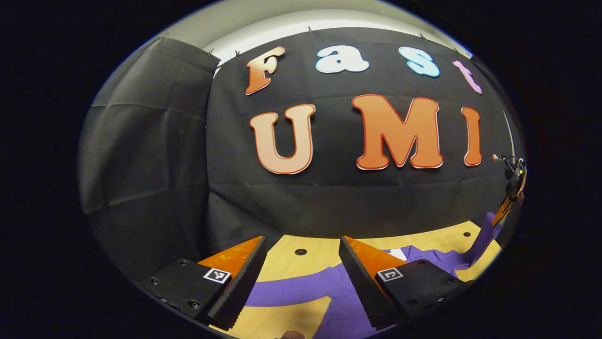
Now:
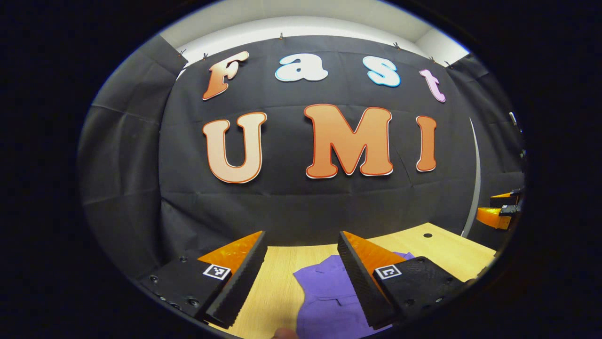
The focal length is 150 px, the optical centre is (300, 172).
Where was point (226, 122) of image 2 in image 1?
[274, 115]
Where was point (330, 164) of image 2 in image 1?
[381, 155]
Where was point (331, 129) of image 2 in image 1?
[381, 120]
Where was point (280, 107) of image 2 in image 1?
[326, 98]
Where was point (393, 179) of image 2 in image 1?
[442, 172]
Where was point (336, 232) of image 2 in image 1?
[382, 226]
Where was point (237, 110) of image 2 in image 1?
[284, 103]
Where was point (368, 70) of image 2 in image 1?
[407, 61]
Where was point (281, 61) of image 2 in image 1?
[319, 54]
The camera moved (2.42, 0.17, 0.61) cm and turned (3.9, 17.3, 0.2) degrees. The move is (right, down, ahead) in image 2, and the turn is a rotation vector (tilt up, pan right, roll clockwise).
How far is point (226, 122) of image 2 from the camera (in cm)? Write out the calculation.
Match in image 1: (274, 115)
Lens distortion: too large to triangulate
Estimated depth ≈ 57.5 cm
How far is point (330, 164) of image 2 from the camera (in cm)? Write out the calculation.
Match in image 1: (381, 155)
Lens distortion: too large to triangulate
Estimated depth ≈ 55.1 cm
